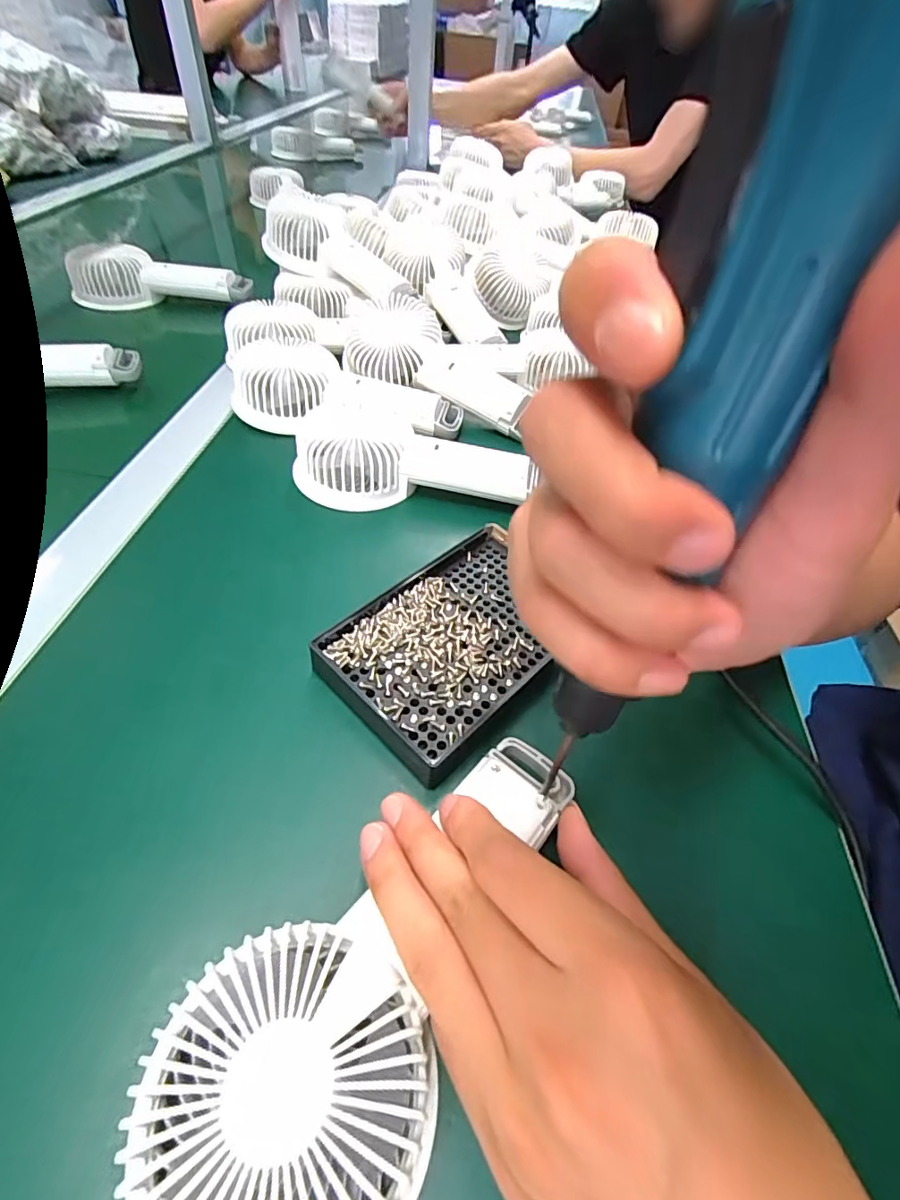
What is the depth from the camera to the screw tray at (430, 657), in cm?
28.1
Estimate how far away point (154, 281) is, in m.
0.522
